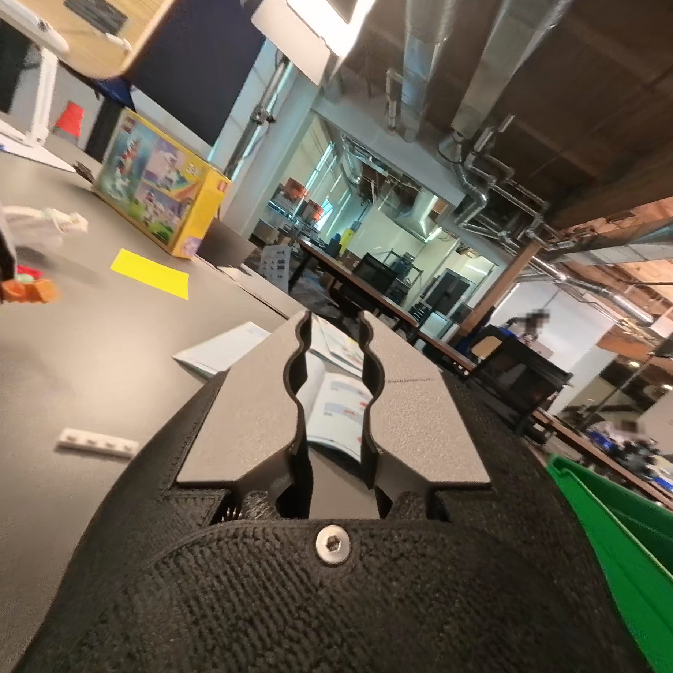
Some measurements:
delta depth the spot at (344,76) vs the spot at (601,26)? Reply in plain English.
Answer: By about 2.45 meters.
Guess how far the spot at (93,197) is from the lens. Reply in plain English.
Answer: Maybe 0.46 meters.
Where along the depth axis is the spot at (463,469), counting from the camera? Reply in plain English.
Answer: 0.07 meters from the camera.
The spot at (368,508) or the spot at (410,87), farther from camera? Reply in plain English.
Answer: Farther: the spot at (410,87)
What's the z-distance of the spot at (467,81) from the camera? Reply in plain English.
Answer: Around 3.45 meters.
